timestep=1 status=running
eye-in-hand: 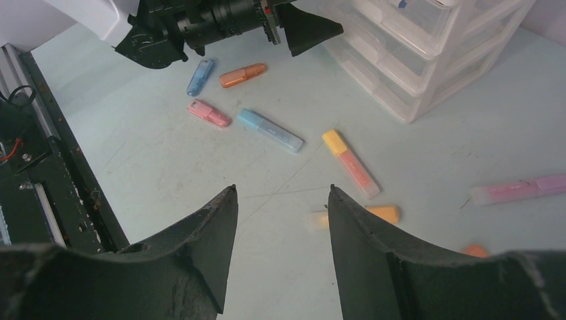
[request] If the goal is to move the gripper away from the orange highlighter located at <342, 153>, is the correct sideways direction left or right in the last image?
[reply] left
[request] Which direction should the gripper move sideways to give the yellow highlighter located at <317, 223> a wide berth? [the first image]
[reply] left
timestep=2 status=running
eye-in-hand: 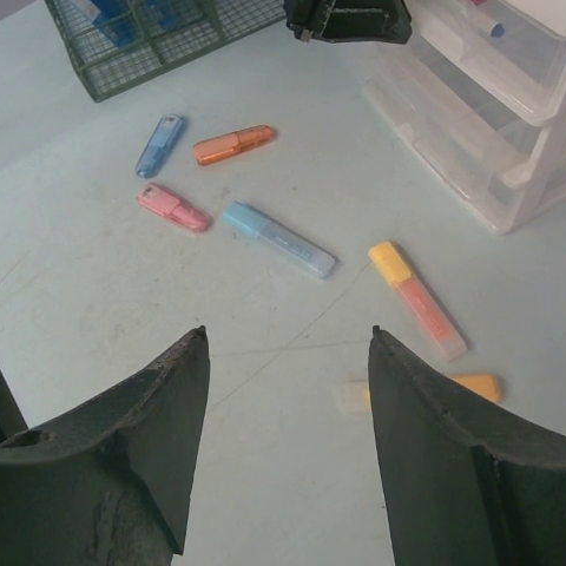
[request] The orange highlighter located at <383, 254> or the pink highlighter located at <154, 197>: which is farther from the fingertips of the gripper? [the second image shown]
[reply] pink highlighter
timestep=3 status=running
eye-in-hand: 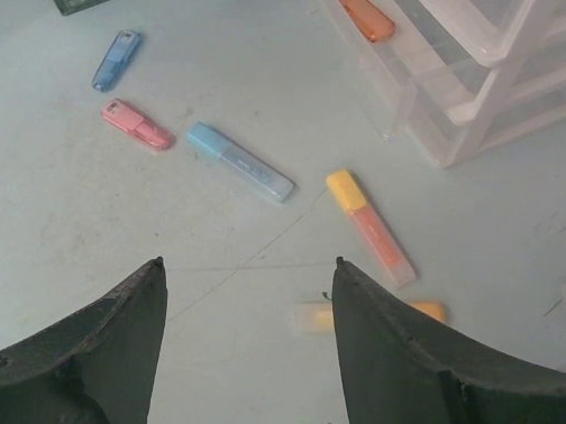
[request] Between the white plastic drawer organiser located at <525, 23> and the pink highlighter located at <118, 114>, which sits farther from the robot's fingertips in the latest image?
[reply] pink highlighter
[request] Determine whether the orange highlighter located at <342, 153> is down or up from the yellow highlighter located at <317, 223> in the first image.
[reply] up
